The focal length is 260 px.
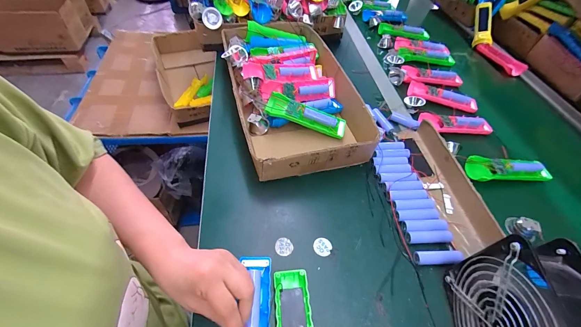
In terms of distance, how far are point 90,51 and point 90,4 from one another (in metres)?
0.401

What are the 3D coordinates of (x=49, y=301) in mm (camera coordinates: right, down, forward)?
(-150, 86, 165)

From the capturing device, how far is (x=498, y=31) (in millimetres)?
834

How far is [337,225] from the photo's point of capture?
41.7 cm

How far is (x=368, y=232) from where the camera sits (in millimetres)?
409

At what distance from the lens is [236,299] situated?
0.267 metres

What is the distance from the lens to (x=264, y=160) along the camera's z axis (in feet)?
1.296

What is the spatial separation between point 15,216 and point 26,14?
2.174 m

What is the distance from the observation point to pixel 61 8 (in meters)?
1.595

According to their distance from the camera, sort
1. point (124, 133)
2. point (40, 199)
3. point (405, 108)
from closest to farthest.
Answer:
point (40, 199)
point (405, 108)
point (124, 133)

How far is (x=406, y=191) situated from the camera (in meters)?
0.445

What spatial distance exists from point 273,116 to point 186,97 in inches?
17.92

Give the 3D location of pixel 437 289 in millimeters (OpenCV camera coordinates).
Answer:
(202, 173, 363)

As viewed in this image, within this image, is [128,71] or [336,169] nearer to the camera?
[336,169]

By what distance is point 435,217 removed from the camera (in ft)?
1.370

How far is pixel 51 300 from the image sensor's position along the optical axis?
0.166 meters

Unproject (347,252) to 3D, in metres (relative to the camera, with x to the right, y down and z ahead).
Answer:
(0.083, 0.131, 0.387)

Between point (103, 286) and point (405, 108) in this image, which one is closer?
point (103, 286)

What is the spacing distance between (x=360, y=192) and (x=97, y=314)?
37.8cm

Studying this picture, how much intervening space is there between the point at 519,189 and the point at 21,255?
2.272 feet

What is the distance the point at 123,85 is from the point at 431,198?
0.952 meters

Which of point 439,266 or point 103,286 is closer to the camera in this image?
point 103,286

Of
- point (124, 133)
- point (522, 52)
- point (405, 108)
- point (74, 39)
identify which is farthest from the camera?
point (74, 39)
